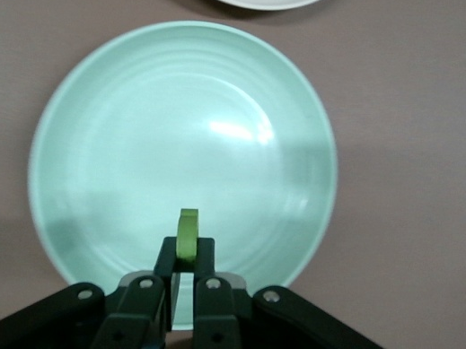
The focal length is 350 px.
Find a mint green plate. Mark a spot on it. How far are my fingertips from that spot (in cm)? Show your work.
Where the fingertips would meet: at (188, 269), depth ≈ 16.4 cm
Mint green plate: at (184, 115), depth ≈ 23.9 cm
Forward = object depth − fingertip depth = 23.9 − 16.4 = 7.5 cm
Right of the fingertips ≈ -0.7 cm
Down from the fingertips ≈ -7.7 cm
Total distance = √(forward² + right² + down²) = √(7.5² + (-0.7)² + (-7.7)²) = 10.8 cm
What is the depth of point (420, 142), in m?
0.295
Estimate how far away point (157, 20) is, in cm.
23.8
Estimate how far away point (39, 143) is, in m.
0.197
